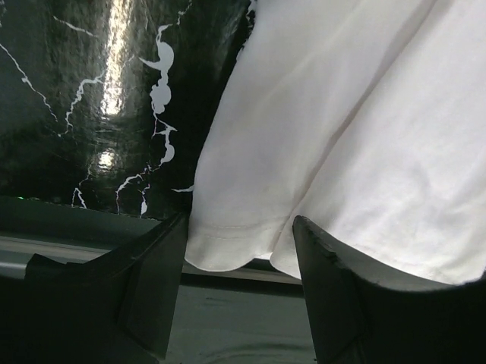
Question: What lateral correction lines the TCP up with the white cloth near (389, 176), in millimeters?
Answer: 75 millimeters right

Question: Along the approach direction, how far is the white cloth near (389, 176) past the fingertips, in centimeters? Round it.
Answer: 2 centimeters

